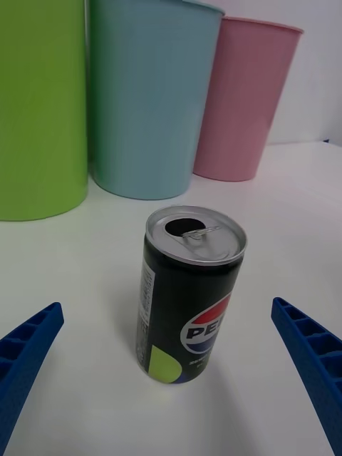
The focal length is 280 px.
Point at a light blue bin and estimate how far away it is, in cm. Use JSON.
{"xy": [149, 78], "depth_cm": 30.0}
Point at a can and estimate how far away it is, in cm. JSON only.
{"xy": [190, 269], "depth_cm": 12.6}
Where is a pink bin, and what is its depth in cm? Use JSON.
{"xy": [249, 70], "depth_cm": 38.2}
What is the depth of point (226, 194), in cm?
43.1
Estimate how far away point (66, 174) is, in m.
0.315
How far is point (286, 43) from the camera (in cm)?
37.3
